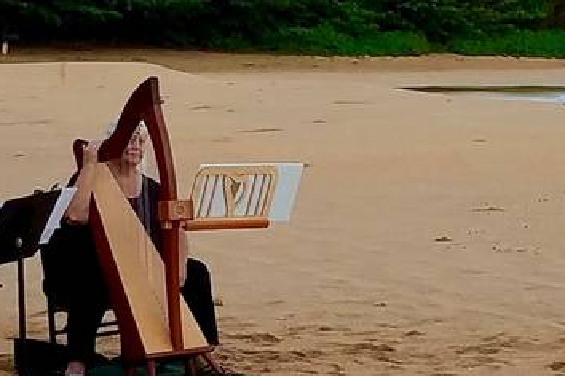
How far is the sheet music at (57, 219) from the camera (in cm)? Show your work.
Endpoints: (69, 187), (44, 244)
Actual span ≈ 28.2 cm
Span in the image = √((69 - 44)² + (244 - 187)²) = 62 px
Focal length ≈ 1540 px
Depth = focal length · actual span / span in the image = 1540 · 28.2 / 62 = 700.5 cm
